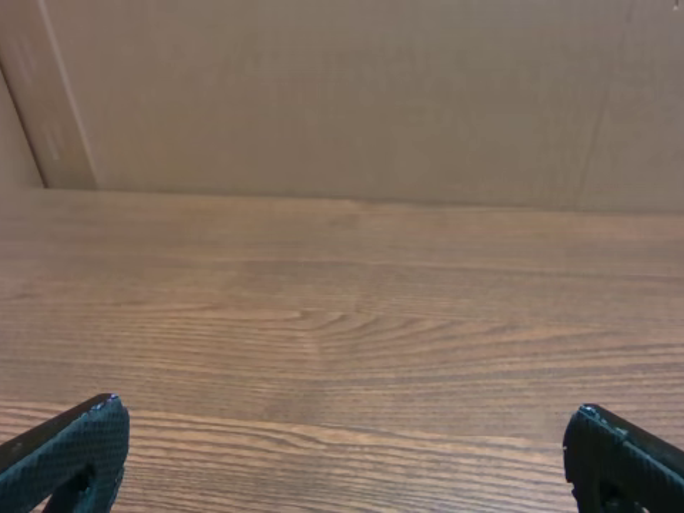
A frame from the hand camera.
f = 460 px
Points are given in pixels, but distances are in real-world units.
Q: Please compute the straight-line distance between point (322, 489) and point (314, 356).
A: 4.3in
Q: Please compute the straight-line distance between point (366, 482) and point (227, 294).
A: 8.9in
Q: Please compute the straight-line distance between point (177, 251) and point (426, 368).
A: 11.8in
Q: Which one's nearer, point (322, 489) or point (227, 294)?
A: point (322, 489)
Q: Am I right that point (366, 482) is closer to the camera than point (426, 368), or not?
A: yes
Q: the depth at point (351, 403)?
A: 12.4in
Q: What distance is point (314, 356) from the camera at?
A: 14.0in
